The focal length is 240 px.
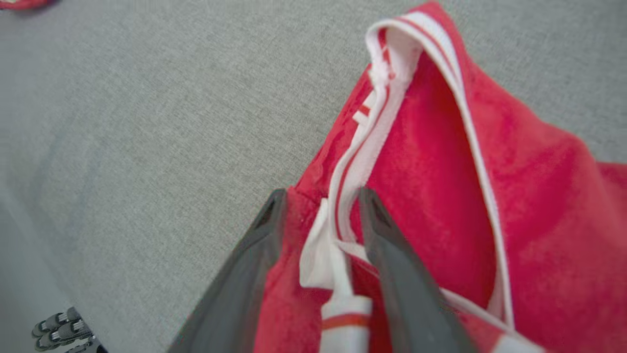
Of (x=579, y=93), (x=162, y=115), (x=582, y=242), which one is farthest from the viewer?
(x=162, y=115)

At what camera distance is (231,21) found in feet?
0.539

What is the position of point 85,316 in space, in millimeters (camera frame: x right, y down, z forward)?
(-158, 98, 160)

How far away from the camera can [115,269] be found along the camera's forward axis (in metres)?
0.154

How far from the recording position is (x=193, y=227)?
14.1 cm

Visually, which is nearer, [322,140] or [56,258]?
[322,140]

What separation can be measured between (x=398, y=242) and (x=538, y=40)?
0.144 meters

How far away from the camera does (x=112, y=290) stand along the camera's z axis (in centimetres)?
15.3

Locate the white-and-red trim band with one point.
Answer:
(342, 231)

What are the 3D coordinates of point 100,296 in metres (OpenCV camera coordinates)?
(-0.143, 0.081, 0.156)

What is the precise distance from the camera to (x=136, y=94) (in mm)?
169

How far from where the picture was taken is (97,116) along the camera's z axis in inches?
6.89

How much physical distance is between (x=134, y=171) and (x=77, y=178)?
2.26 inches

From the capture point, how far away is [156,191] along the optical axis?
5.96 inches

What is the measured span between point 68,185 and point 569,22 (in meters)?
0.345

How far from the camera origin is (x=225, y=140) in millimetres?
145

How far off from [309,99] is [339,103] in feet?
0.057

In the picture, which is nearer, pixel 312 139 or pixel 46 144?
pixel 312 139
